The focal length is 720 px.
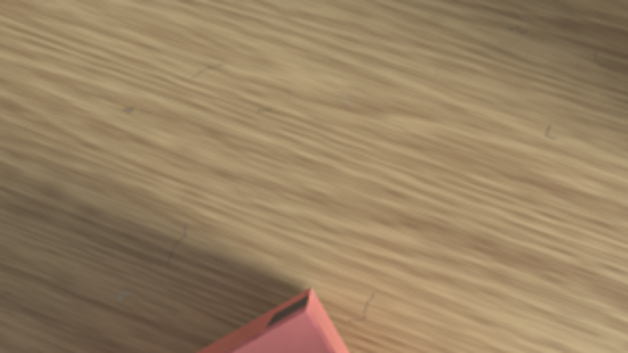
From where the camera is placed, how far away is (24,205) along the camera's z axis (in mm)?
180

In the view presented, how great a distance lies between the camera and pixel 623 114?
0.592ft

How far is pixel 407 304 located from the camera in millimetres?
177

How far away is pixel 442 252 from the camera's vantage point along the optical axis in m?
0.178

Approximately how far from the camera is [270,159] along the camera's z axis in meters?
0.180

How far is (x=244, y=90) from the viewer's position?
182 millimetres

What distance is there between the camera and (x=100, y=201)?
0.180 metres
